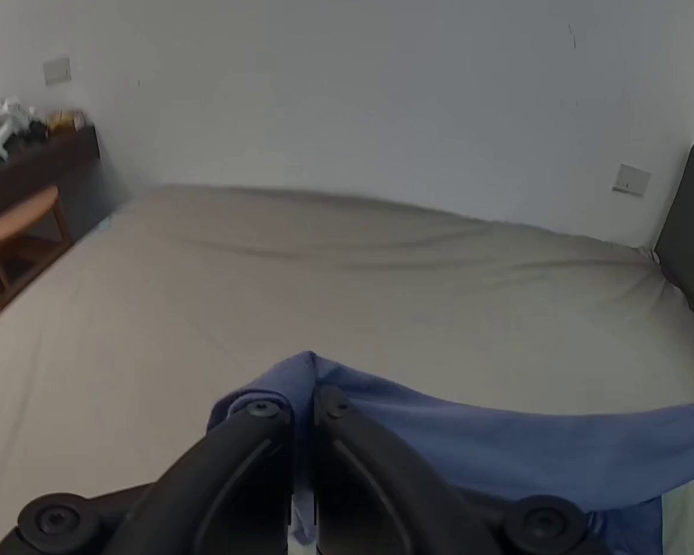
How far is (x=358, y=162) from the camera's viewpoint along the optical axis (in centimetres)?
95.7

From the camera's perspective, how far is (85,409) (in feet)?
1.299

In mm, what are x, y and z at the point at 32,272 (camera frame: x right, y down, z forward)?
(-954, 14, 714)

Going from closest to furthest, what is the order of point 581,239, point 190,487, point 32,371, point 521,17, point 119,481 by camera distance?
point 190,487
point 119,481
point 32,371
point 521,17
point 581,239

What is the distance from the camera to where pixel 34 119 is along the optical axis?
2.233 feet

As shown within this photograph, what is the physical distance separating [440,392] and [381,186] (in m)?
0.663

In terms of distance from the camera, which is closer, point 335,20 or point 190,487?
point 190,487

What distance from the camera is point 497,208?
999 mm

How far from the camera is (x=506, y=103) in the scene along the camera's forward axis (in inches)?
31.68

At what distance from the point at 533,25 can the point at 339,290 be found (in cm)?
89.1

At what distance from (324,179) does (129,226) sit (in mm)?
605

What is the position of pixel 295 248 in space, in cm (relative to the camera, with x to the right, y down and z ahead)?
(-12.4, -7.0, 80.3)

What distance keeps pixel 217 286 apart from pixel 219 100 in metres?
0.597

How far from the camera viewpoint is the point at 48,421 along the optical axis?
14.04 inches

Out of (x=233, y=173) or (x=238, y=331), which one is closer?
(x=238, y=331)

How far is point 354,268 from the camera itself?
77.1cm

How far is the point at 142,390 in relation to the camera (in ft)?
1.482

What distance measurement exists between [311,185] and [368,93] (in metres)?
0.335

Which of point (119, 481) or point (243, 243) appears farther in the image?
point (243, 243)

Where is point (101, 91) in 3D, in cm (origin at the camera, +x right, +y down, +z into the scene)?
(-85.8, -64.8, 83.3)

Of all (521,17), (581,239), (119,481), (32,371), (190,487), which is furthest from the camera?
(581,239)

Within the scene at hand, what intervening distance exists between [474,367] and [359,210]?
56.2 centimetres

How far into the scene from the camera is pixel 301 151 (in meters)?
0.949
